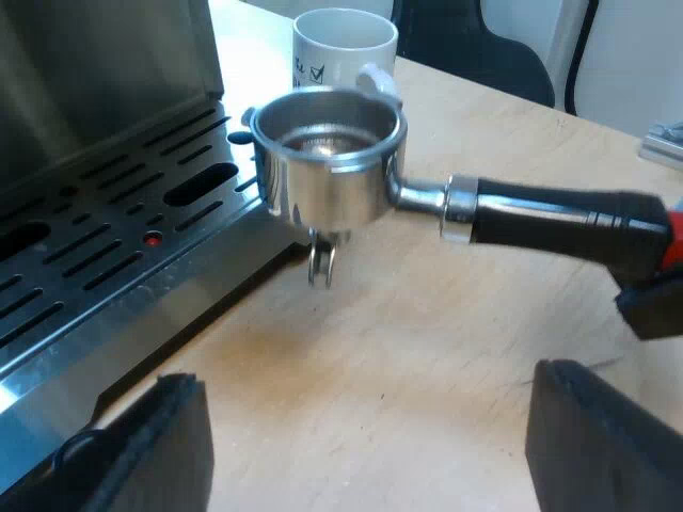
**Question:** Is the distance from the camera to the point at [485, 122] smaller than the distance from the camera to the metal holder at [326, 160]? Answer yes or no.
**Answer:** No

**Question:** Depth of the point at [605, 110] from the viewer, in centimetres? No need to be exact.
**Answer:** About 139 cm

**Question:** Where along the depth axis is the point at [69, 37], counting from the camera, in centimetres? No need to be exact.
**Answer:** About 37 cm

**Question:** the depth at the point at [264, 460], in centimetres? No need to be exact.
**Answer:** About 32 cm

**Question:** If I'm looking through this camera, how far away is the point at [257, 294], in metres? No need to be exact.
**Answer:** About 0.41 m

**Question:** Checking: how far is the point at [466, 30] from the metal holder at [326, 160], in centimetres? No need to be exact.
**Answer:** About 98 cm

